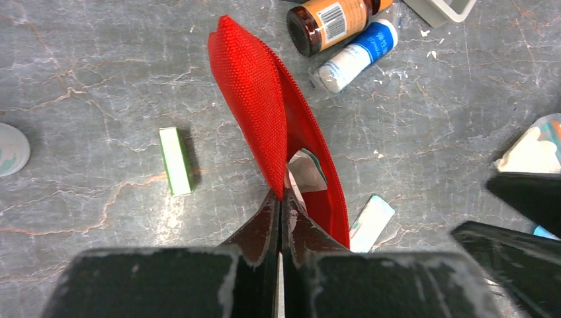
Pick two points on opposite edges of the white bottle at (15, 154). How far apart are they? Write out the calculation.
True size: about 3.7 cm
Endpoints: (15, 128), (15, 172)
Apparent size = 172 - 128 = 44 px
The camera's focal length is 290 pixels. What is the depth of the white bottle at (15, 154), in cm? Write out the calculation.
Distance from the camera = focal length * true size / apparent size = 290 * 3.7 / 44 = 24.4 cm
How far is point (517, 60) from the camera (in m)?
0.34
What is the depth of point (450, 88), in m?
0.32
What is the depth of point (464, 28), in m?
0.32
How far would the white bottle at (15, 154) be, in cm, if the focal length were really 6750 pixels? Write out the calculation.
Distance from the camera = focal length * true size / apparent size = 6750 * 3.7 / 44 = 567.6 cm
